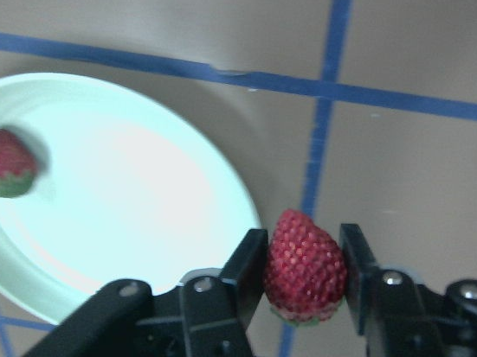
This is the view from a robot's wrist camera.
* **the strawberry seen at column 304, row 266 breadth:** 27 mm.
